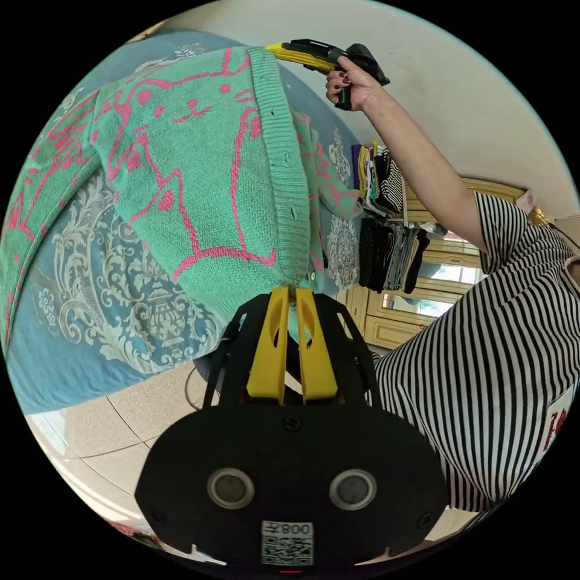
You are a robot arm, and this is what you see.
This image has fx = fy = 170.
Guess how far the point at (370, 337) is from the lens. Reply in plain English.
Estimated at 198.0 cm.

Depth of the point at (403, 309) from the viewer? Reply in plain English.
About 172.9 cm.

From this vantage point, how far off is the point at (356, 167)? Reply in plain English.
Roughly 80.4 cm from the viewpoint.

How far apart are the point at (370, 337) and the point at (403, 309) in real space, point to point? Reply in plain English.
~54.5 cm

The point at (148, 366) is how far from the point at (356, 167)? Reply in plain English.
approx 125.8 cm

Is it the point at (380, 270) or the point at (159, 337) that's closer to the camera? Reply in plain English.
It's the point at (159, 337).

